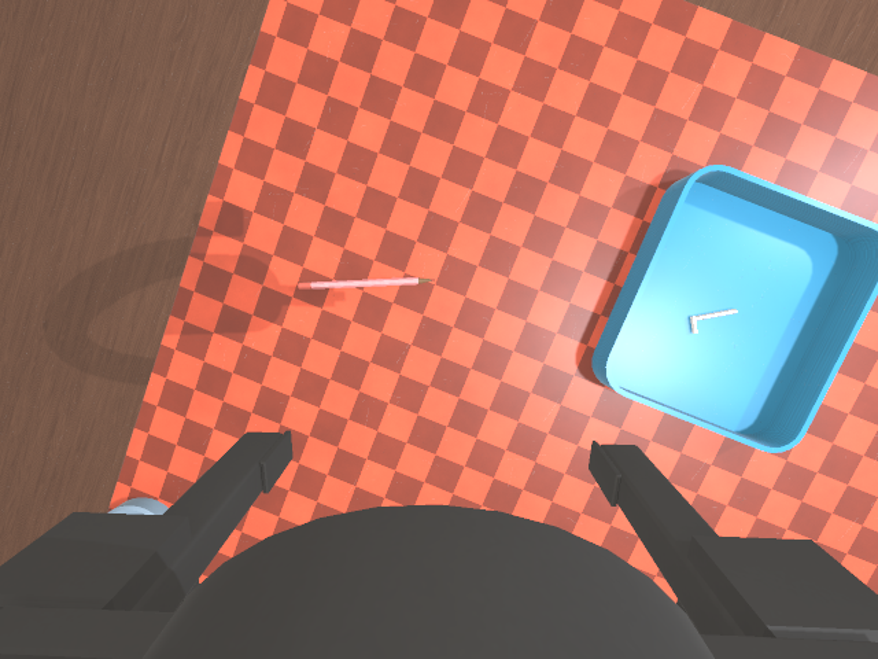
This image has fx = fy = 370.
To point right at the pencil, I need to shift nine centimetres left and one centimetre up.
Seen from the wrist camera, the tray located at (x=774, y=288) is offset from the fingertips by thirty-four centimetres right.
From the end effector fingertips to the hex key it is thirty-nine centimetres.
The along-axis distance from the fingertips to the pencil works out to twenty-nine centimetres.
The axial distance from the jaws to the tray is twenty-nine centimetres.
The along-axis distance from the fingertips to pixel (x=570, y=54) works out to thirty-three centimetres.
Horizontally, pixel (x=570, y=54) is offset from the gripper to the right.
